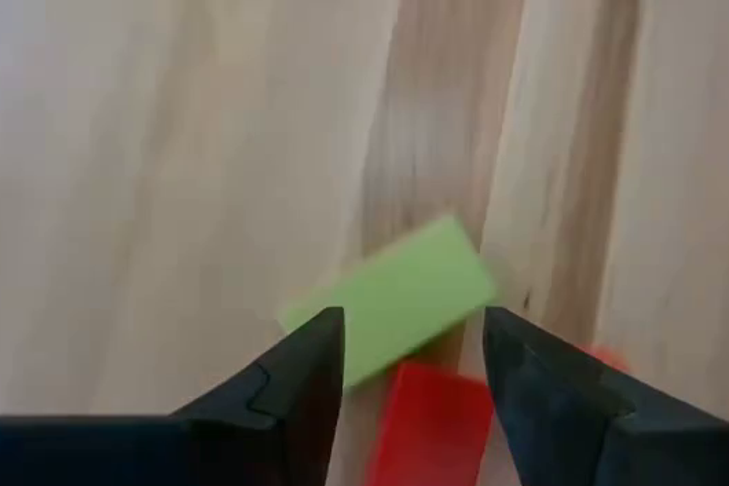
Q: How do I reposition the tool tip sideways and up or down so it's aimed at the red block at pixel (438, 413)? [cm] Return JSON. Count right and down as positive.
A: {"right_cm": 1, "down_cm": 3}
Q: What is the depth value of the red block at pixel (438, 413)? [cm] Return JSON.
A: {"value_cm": 13}
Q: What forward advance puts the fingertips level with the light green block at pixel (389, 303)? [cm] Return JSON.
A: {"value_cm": 2}
